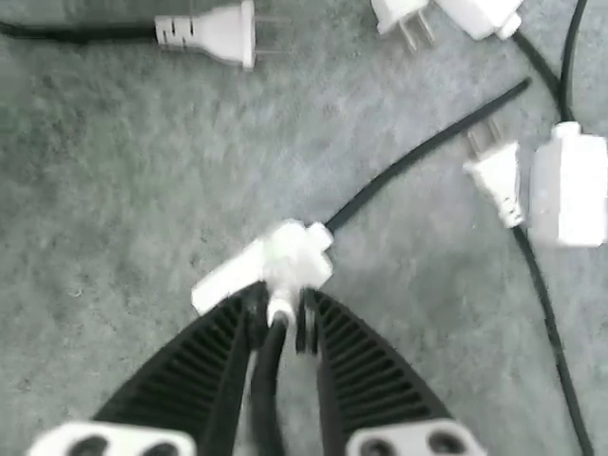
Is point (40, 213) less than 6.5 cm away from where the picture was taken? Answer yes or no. no
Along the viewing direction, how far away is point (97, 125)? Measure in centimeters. 16.6 cm
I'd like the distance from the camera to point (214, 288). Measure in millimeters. 170 mm
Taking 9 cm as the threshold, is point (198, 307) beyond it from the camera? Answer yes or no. yes
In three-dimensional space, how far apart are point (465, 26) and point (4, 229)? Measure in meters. 0.214 m
